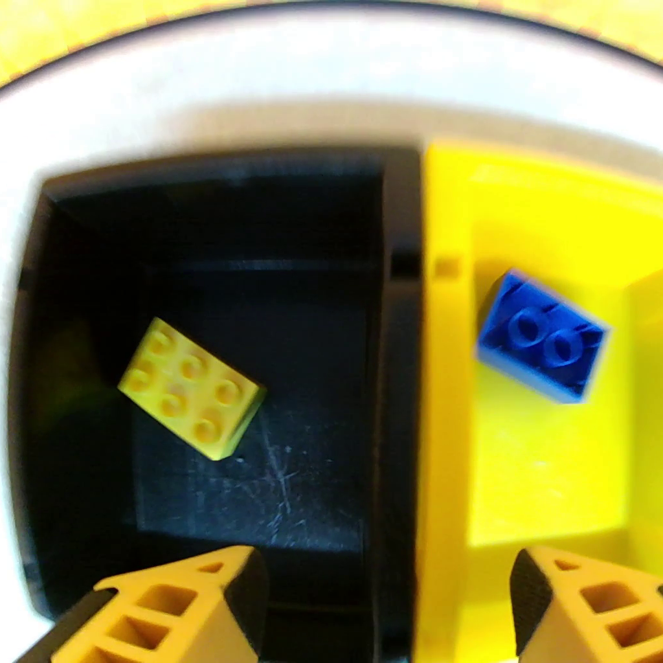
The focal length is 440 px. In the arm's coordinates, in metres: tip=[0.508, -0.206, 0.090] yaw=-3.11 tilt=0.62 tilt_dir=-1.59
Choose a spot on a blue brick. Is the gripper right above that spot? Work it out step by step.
Blue brick: at (537, 339)
Spot straight below the gripper: (348, 491)
Offset right in the picture ≈ 0.069 m
Offset up in the picture ≈ 0.057 m
Picture right, in the arm's axes = (cos(yaw), sin(yaw)) = (cos(-3.11), sin(-3.11)) = (-1.000, -0.032)
Picture up, in the arm's axes = (-sin(yaw), cos(yaw)) = (0.032, -1.000)
Move = offset right * picture right + offset up * picture up = 0.069 * (-1.000, -0.032) + 0.057 * (0.032, -1.000) = (-0.067, -0.059) m
Target = tip + move = (0.508, -0.206) + (-0.067, -0.059) = (0.441, -0.265) m
Length of the move = sqrt((-0.067)^2 + (-0.059)^2) = 0.089 m
Lined up (within 0.02 m)? 0.089 >= 0.02, so no
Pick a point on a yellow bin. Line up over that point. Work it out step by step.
Yellow bin: at (646, 475)
Spot straight below the gripper: (348, 491)
Offset right in the picture ≈ 0.129 m
Offset up in the picture ≈ -0.002 m
Picture right, in the arm's axes = (cos(yaw), sin(yaw)) = (cos(-3.11), sin(-3.11)) = (-1.000, -0.032)
Picture up, in the arm's axes = (-sin(yaw), cos(yaw)) = (0.032, -1.000)
Move = offset right * picture right + offset up * picture up = 0.129 * (-1.000, -0.032) + (-0.002) * (0.032, -1.000) = (-0.129, -0.002) m
Target = tip + move = (0.508, -0.206) + (-0.129, -0.002) = (0.379, -0.208) m
Length of the move = sqrt((-0.129)^2 + (-0.002)^2) = 0.129 m
Already lined up (within 0.02 m)? 0.129 >= 0.02, so no
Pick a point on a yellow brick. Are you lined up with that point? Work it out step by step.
Yellow brick: at (206, 401)
Spot straight below the gripper: (348, 491)
Offset right in the picture ≈ -0.051 m
Offset up in the picture ≈ 0.035 m
Picture right, in the arm's axes = (cos(yaw), sin(yaw)) = (cos(-3.11), sin(-3.11)) = (-1.000, -0.032)
Picture up, in the arm's axes = (-sin(yaw), cos(yaw)) = (0.032, -1.000)
Move = offset right * picture right + offset up * picture up = -0.051 * (-1.000, -0.032) + 0.035 * (0.032, -1.000) = (0.052, -0.033) m
Target = tip + move = (0.508, -0.206) + (0.052, -0.033) = (0.560, -0.239) m
Length of the move = sqrt(0.052^2 + (-0.033)^2) = 0.062 m
Lined up (within 0.02 m)? 0.062 >= 0.02, so no
